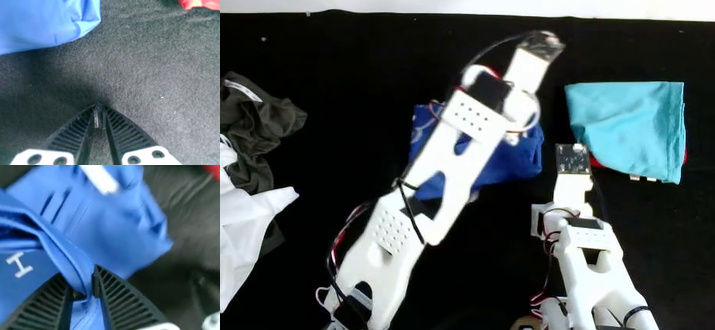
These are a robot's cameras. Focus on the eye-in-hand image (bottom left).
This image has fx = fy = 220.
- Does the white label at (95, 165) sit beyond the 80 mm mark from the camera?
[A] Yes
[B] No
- A
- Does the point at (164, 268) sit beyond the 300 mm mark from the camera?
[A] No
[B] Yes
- A
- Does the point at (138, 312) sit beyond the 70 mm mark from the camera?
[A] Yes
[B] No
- A
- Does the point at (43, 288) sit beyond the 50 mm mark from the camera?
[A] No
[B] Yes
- B
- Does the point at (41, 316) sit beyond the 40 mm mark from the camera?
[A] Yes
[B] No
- A
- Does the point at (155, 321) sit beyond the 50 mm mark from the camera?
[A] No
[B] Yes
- B
